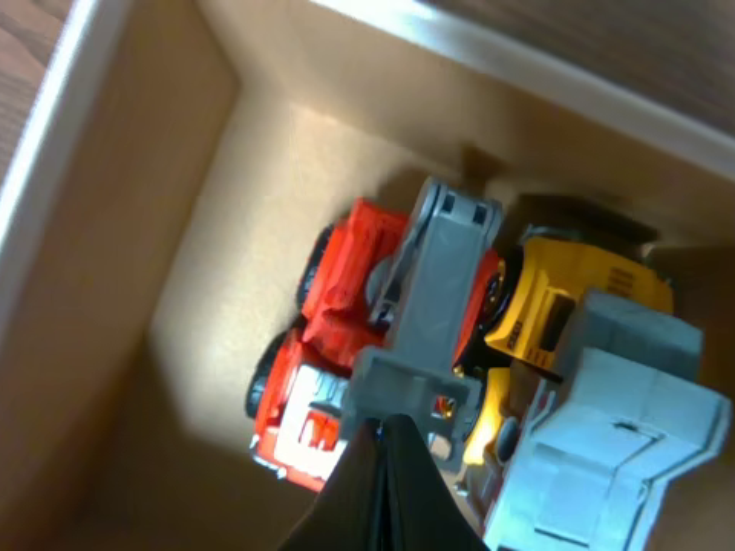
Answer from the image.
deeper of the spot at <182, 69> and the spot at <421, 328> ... spot at <182, 69>
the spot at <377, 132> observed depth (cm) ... 18.6
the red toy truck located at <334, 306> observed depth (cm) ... 14.3
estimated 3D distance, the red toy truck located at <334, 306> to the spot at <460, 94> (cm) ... 6.6
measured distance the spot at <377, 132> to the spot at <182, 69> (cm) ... 7.3
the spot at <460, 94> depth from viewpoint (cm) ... 12.2
